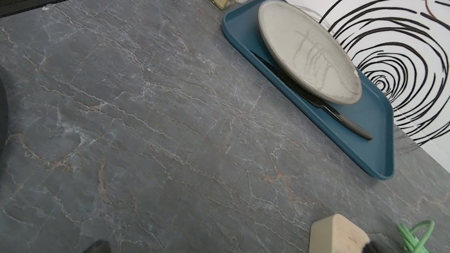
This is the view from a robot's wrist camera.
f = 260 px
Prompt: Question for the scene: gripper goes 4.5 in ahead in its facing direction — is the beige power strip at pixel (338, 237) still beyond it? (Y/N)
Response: N

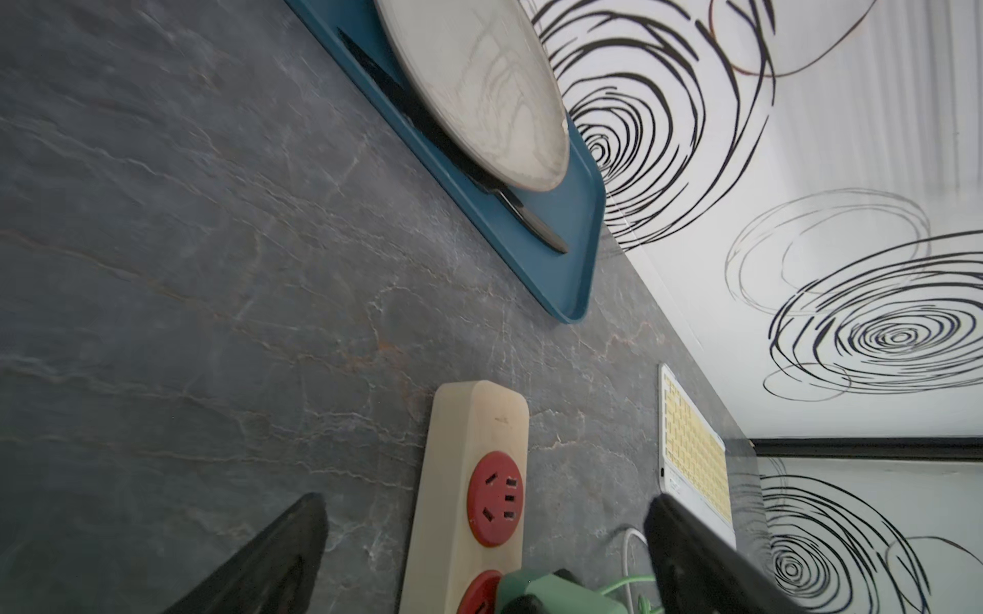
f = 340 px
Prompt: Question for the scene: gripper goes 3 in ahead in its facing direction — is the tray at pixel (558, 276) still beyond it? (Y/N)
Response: Y

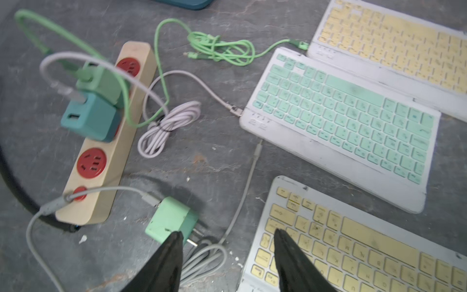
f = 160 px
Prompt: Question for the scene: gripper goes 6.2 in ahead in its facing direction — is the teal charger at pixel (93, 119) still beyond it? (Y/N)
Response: N

